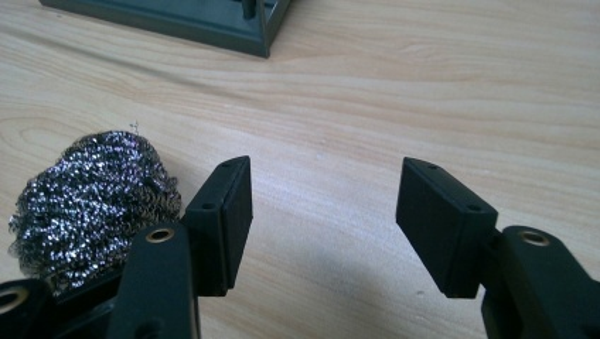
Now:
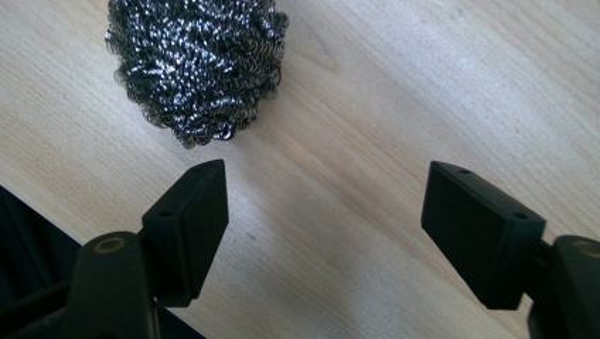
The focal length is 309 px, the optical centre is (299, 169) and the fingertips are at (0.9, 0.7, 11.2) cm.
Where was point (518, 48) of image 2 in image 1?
[374, 164]
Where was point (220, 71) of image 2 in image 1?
[112, 217]
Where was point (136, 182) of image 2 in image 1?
out of view
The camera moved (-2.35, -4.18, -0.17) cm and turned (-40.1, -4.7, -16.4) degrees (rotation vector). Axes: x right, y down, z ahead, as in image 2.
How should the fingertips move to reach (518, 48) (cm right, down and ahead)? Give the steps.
Same point in image 1: (374, 164)
Lens distortion: small
Corrected for the turn = (374, 164) rotated by (40.1, 4.7, 16.4) degrees = (464, -61)
Parallax in y = -61 − 48 = -109 px
Pixels from centre = -61 − 169 = -230 px
Depth = (focal length × move down − pixels from centre × move ahead) ÷ parallax = (309 × (-4.18) − (-230) × (-0.17)) ÷ (-109) = (-1291.62 − 39.1) ÷ (-109) = -1330.72 ÷ (-109) = 12.2 cm
Right of the camera ≈ 8.8 cm
Down from the camera ≈ -4.8 cm
From the fingertips = (right, down, depth) − fingertips = (8.8, -4.8, 12.2) − (0.9, 0.7, 11.2) = (7.9, -5.5, 1.0) cm
Between the fingers? no
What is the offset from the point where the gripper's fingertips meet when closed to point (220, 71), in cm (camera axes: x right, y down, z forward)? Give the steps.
Same point in image 1: (112, 217)
Lens distortion: small
Corrected for the turn = (112, 217) rotated by (40.1, 4.7, 16.4) degrees = (137, -79)
Parallax in y = -79 − 71 = -150 px
Pixels from centre = -79 − 169 = -248 px
Depth = (focal length × move down − pixels from centre × move ahead) ÷ parallax = (309 × (-4.18) − (-248) × (-0.17)) ÷ (-150) = (-1291.62 − 42.16) ÷ (-150) = -1333.78 ÷ (-150) = 8.9 cm
Right of the camera = (x − centre x) × depth ÷ focal length = (220 − 299) × 8.9 ÷ 309 = -2.3 cm
Down from the camera = (y − centre y) × depth ÷ focal length = (71 − 169) × 8.9 ÷ 309 = -2.8 cm
From the fingertips = (right, down, depth) − fingertips = (-2.3, -2.8, 8.9) − (0.9, 0.7, 11.2) = (-3.2, -3.5, -2.3) cm
Between the fingers? no
